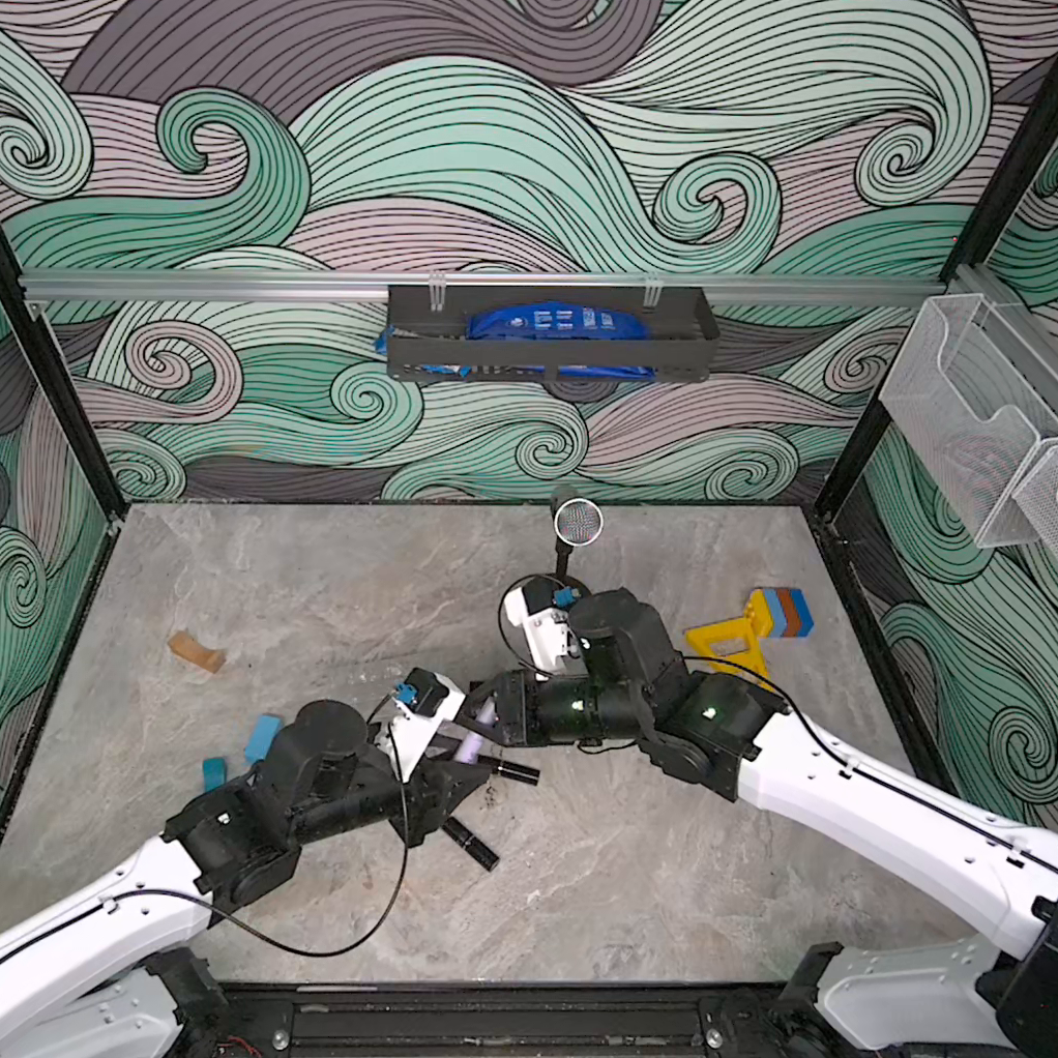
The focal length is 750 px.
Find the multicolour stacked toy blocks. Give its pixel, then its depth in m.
(789, 613), 1.059 m
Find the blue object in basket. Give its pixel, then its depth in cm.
(523, 322), 94.5 cm
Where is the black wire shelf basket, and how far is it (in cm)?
(438, 333), 94.1 cm
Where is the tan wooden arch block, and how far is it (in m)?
(181, 643), 1.053 m
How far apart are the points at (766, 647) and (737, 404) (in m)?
0.368
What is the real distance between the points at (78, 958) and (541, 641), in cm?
42.2
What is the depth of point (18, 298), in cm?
96.6
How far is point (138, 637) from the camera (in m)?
1.068
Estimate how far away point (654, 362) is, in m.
0.913
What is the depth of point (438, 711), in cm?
64.2
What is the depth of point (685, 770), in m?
0.548
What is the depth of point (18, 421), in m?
1.004
